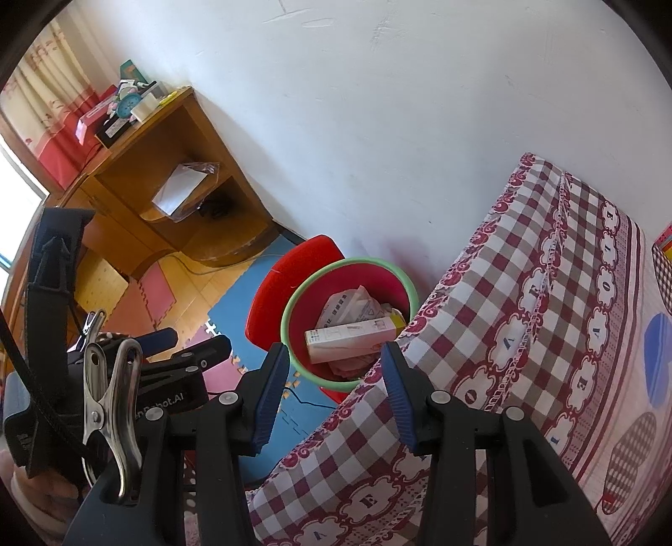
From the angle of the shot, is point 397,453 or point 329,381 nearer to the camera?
point 397,453

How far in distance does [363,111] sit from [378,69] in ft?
0.26

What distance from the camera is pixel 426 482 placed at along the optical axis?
10.1cm

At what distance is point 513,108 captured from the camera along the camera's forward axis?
0.524ft

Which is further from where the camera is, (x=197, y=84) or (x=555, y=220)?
(x=197, y=84)

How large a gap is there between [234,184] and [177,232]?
485mm

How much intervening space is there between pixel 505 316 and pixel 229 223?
1.26 meters

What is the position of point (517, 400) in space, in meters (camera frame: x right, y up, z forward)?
(0.099, -0.064, 0.107)

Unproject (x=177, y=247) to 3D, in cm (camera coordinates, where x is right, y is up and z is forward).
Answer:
(-84.9, 18.9, 117.6)

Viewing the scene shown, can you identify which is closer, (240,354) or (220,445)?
(220,445)

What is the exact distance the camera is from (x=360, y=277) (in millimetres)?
528

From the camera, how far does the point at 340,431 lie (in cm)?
12.6

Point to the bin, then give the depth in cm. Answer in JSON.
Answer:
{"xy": [414, 294], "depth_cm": 39.9}

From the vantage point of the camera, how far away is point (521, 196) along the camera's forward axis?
162 millimetres

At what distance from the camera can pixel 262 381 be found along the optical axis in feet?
0.29

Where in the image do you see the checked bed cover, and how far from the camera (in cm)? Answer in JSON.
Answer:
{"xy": [525, 294], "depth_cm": 13.2}

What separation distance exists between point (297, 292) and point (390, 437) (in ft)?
1.32

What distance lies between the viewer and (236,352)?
997mm

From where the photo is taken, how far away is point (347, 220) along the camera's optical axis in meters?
0.62
